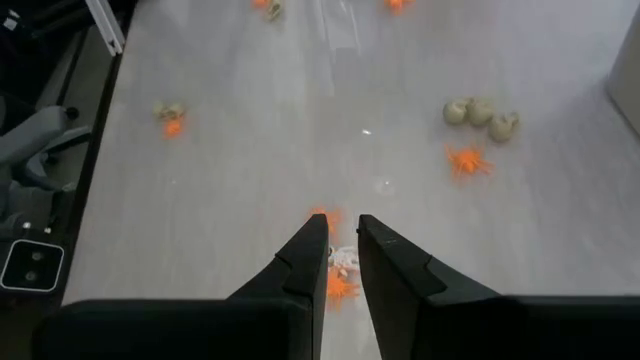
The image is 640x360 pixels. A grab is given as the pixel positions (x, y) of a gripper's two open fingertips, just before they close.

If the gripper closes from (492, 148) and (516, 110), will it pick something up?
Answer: Yes

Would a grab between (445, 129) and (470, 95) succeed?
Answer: No

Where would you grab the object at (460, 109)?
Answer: [[428, 100], [538, 143]]

